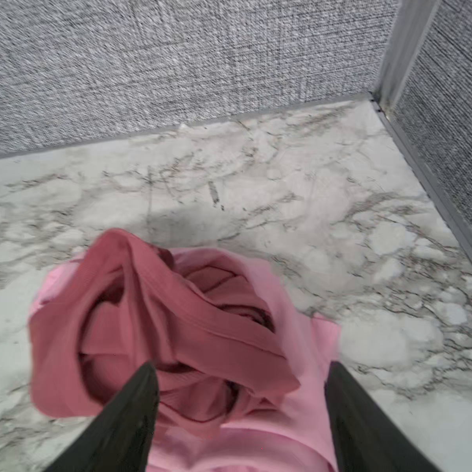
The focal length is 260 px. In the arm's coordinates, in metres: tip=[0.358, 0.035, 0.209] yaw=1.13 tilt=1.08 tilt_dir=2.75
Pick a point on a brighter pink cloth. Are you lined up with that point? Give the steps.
Brighter pink cloth: at (284, 429)
Going straight down, the gripper lands at: (255, 400)
Error right in the picture ≈ 0.020 m
Error up in the picture ≈ -0.016 m
Picture right, in the arm's axes = (cos(yaw), sin(yaw)) = (cos(1.13), sin(1.13)) = (0.427, 0.904)
Picture up, in the arm's axes = (-sin(yaw), cos(yaw)) = (-0.904, 0.427)
Move = error right · picture right + error up · picture up = 0.020 · (0.427, 0.904) + (-0.016) · (-0.904, 0.427) = (0.023, 0.011) m
Target = tip + move = (0.358, 0.035) + (0.023, 0.011) = (0.381, 0.046) m
Distance to move = √(0.023² + 0.011²) = 0.025 m
Lined up (within 0.02 m)? 0.025 ≥ 0.02, so no
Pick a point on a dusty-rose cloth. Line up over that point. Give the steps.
Dusty-rose cloth: at (162, 319)
Going straight down, the gripper lands at: (255, 400)
Error right in the picture ≈ -0.062 m
Error up in the picture ≈ 0.045 m
Picture right, in the arm's axes = (cos(yaw), sin(yaw)) = (cos(1.13), sin(1.13)) = (0.427, 0.904)
Picture up, in the arm's axes = (-sin(yaw), cos(yaw)) = (-0.904, 0.427)
Move = error right · picture right + error up · picture up = -0.062 · (0.427, 0.904) + 0.045 · (-0.904, 0.427) = (-0.067, -0.037) m
Target = tip + move = (0.358, 0.035) + (-0.067, -0.037) = (0.291, -0.002) m
Distance to move = √((-0.067)² + (-0.037)²) = 0.077 m
Lined up before the move (within 0.02 m)? 0.077 ≥ 0.02, so no
